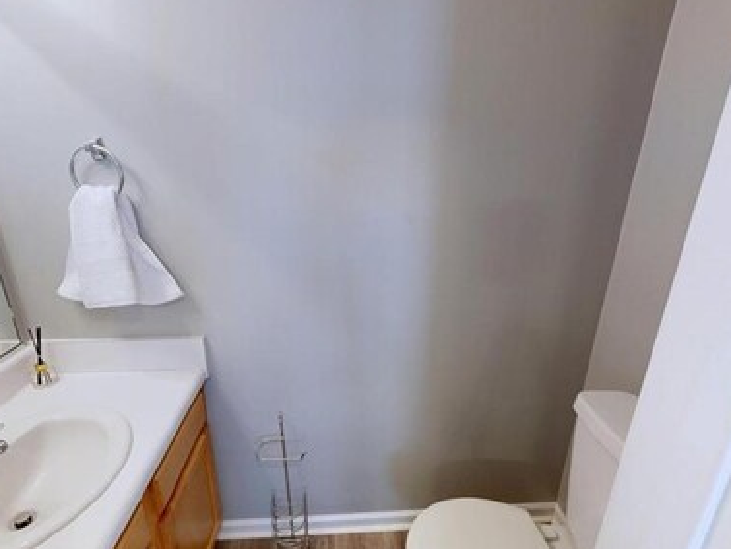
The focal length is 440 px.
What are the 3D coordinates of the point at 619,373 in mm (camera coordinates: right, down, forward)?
(797, 318, 1413)

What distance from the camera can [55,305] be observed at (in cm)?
134

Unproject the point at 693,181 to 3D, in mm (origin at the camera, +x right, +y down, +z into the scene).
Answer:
(835, -234, 1180)

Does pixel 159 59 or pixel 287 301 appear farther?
pixel 287 301

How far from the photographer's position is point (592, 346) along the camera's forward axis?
1.55 metres

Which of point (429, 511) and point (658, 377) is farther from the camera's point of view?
point (429, 511)

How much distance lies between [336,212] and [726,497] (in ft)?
3.61

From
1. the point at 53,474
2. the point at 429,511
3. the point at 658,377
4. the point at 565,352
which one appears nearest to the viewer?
the point at 658,377

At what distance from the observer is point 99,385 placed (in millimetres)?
1320

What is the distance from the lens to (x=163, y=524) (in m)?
1.06

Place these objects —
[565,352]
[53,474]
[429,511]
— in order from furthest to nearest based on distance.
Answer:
[565,352]
[429,511]
[53,474]

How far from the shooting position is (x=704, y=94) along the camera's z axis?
1153mm

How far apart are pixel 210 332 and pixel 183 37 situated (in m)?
0.86

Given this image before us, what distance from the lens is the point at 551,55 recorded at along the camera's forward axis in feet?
4.18

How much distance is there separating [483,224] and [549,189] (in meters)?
0.22

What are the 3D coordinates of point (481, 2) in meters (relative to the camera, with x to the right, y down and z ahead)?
(0.30, -0.71, 1.21)

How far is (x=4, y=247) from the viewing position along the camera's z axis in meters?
1.27

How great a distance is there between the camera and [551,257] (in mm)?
1447

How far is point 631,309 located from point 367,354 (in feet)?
2.72

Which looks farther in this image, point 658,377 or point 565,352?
point 565,352

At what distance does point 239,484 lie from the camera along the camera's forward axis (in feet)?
5.24

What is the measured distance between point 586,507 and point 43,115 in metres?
1.85

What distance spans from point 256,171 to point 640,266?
1173mm
